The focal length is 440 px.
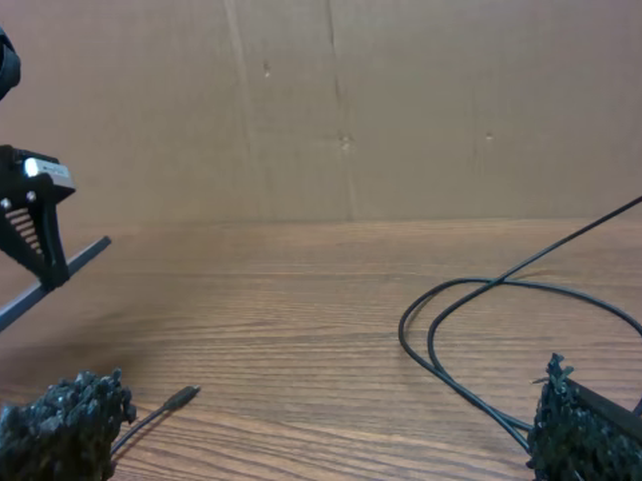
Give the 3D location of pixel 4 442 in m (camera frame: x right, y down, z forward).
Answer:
(-0.046, 0.030, 0.064)

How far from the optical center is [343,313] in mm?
443

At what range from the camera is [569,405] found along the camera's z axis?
8.3 centimetres

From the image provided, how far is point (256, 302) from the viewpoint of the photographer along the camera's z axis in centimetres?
48.6

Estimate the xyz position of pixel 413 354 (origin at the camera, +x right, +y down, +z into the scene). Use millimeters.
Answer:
(80, 98, 370)

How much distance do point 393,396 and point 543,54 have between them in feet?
1.410

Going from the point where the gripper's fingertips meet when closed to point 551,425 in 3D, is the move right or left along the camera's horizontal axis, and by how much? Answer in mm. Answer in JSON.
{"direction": "right", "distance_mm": 46}

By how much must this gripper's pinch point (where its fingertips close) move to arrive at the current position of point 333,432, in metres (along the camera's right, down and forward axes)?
(0.007, 0.104, 0.217)

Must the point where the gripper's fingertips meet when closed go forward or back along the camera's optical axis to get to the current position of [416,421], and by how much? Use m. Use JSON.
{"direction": "forward", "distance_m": 0.215}

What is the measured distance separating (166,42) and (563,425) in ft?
2.266

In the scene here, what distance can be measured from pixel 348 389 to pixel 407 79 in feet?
1.307

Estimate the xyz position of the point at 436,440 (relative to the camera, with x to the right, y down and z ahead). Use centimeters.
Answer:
(7.9, 13.7, 29.4)

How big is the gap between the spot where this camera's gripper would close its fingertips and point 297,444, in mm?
240

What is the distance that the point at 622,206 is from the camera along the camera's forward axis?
53.9 centimetres

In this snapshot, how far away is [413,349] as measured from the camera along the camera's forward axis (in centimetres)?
37.9

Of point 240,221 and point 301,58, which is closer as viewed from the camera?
point 301,58

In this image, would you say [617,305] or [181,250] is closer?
[617,305]

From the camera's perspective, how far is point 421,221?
0.622m

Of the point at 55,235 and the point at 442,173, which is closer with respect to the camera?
the point at 55,235

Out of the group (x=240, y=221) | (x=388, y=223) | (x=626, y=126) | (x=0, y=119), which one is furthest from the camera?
(x=0, y=119)

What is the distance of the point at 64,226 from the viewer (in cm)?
82.5

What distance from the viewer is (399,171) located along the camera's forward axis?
607 millimetres

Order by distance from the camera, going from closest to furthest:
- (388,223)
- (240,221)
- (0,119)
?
(388,223), (240,221), (0,119)

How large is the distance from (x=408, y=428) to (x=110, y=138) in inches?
25.99

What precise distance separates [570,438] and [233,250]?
22.35 inches

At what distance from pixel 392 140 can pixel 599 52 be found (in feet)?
0.848

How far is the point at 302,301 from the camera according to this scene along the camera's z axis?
1.558 ft
